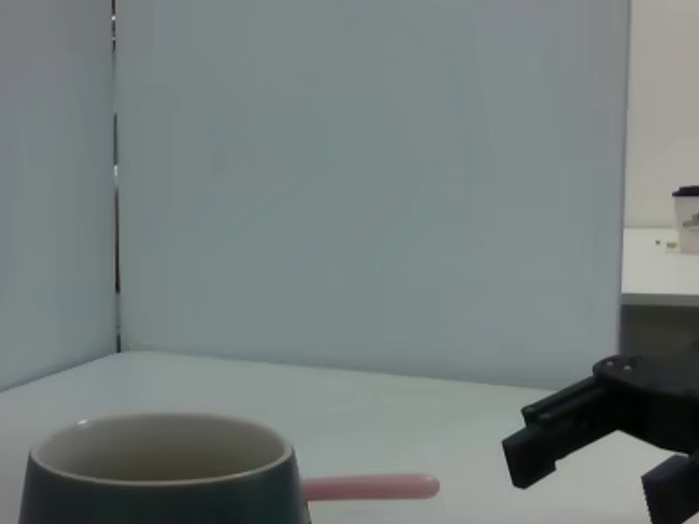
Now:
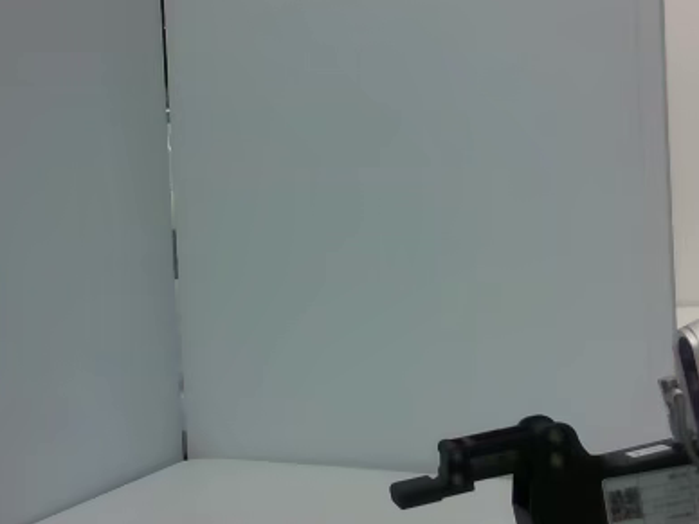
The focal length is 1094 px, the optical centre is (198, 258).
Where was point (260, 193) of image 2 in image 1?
[206, 78]
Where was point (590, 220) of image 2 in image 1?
[544, 116]
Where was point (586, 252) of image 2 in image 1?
[538, 150]
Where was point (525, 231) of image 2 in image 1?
[477, 126]
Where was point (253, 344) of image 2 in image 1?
[192, 237]
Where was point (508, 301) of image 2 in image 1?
[456, 198]
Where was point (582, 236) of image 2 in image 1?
[535, 133]
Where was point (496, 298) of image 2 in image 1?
[443, 194]
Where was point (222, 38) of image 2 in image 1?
out of view
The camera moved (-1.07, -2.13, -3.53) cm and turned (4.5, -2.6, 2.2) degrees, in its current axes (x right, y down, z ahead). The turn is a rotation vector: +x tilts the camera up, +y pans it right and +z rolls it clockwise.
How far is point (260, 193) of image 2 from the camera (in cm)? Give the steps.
Match in image 1: (206, 78)
Lens distortion: small
Without the rotation = (206, 78) rotated by (-4.5, 2.6, -2.2) degrees = (250, 164)
Shift in y = 164 - 193 = -29 px
Pixels from centre = 164 - 258 = -94 px
Depth = (focal length * move down - pixels from centre * move ahead) / shift = (1094 * (-2.13) - (-94) * (-3.53)) / (-29) = (-2330.22 - 331.82) / (-29) = -2662.04 / (-29) = 91.8 cm
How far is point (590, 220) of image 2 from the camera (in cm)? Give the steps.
Match in image 1: (544, 116)
Lens distortion: small
Without the rotation = (544, 116) rotated by (-4.5, 2.6, -2.2) degrees = (592, 187)
Shift in y = 187 - 220 = -33 px
Pixels from centre = 187 - 258 = -71 px
Depth = (focal length * move down - pixels from centre * move ahead) / shift = (1094 * (-2.13) - (-71) * (-3.53)) / (-33) = (-2330.22 - 250.63) / (-33) = -2580.85 / (-33) = 78.2 cm
